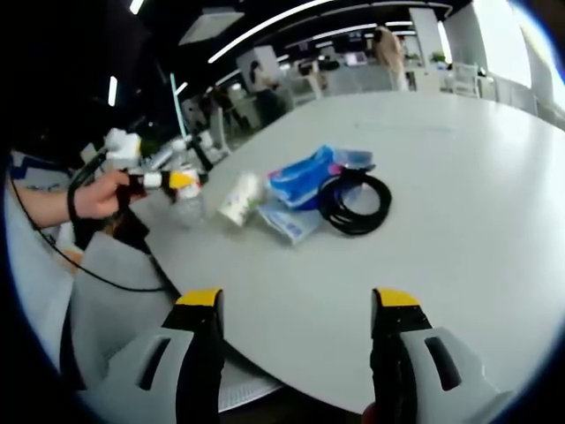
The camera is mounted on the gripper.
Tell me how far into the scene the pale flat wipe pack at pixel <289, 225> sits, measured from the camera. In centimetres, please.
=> Roughly 25 cm from the viewpoint.
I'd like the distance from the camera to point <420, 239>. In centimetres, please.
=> Depth: 18 cm.
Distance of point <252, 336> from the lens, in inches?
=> It's 6 in away.
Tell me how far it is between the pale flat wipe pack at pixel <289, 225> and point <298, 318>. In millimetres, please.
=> They're about 124 mm apart.
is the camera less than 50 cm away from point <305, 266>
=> Yes.
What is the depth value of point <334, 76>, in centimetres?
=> The camera is 98 cm from point <334, 76>.
